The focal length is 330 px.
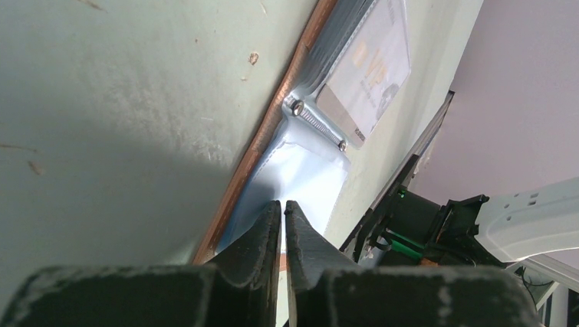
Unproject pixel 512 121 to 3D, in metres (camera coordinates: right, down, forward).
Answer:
(0.413, -0.078, 0.612)

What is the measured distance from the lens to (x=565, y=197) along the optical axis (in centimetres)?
30.8

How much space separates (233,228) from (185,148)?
0.046m

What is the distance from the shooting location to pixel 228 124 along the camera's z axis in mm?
106

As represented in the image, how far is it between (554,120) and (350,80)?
0.615 metres

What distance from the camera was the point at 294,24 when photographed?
115 mm

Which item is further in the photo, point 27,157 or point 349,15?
point 349,15

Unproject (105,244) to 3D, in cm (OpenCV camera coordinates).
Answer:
(-4.8, 2.1, 8.4)

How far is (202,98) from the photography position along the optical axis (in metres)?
0.092

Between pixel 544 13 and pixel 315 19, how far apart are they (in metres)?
0.568

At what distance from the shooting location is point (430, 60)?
341 millimetres

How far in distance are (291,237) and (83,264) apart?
0.056 meters

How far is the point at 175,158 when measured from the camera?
9.3 cm

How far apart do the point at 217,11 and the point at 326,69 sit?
0.162 feet

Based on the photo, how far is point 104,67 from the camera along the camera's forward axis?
0.216 ft

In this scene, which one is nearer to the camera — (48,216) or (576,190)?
(48,216)

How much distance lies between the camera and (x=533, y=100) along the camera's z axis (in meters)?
0.575

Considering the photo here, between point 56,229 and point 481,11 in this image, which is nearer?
point 56,229

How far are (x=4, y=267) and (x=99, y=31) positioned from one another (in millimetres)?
51

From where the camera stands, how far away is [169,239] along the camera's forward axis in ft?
0.346

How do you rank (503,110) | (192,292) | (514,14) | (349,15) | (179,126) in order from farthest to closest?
(503,110)
(514,14)
(349,15)
(179,126)
(192,292)

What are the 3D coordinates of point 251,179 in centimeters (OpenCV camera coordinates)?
(-1.5, 0.6, 12.6)

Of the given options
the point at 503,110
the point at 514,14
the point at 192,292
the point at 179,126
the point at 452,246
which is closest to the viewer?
the point at 192,292
